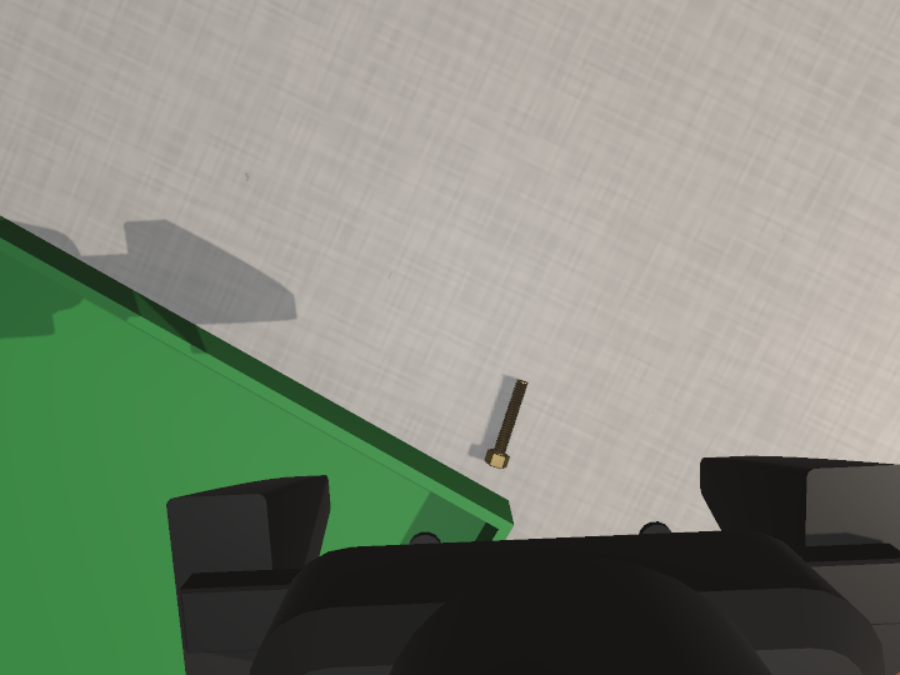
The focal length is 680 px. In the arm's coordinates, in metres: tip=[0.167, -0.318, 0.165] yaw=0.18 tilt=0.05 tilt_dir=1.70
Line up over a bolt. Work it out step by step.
Bolt: at (506, 428)
Where the gripper would land: (490, 397)
Gap right in the picture ~ 0.005 m
Gap up in the picture ~ -0.011 m
Picture right, in the arm's axes = (cos(yaw), sin(yaw)) = (cos(0.18), sin(0.18)) = (0.984, 0.179)
Picture up, in the arm's axes = (-sin(yaw), cos(yaw)) = (-0.179, 0.984)
Move = gap right * picture right + gap up * picture up = 0.005 * (0.984, 0.179) + (-0.011) * (-0.179, 0.984) = (0.007, -0.010) m
Goal = tip + move = (0.167, -0.318) + (0.007, -0.010) = (0.174, -0.328) m
Length of the move = sqrt(0.007**2 + (-0.010)**2) = 0.012 m
Already lined up (within 0.02 m)? 0.012 < 0.02, so yes
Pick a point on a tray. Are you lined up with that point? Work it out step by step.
Tray: at (151, 443)
Where the gripper would land: (490, 397)
Gap right in the picture ~ -0.131 m
Gap up in the picture ~ -0.011 m
Picture right, in the arm's axes = (cos(yaw), sin(yaw)) = (cos(0.18), sin(0.18)) = (0.984, 0.179)
Picture up, in the arm's axes = (-sin(yaw), cos(yaw)) = (-0.179, 0.984)
Move = gap right * picture right + gap up * picture up = -0.131 * (0.984, 0.179) + (-0.011) * (-0.179, 0.984) = (-0.127, -0.034) m
Goal = tip + move = (0.167, -0.318) + (-0.127, -0.034) = (0.040, -0.352) m
Length of the move = sqrt((-0.127)**2 + (-0.034)**2) = 0.131 m
Lined up (within 0.02 m)? 0.131 >= 0.02, so no
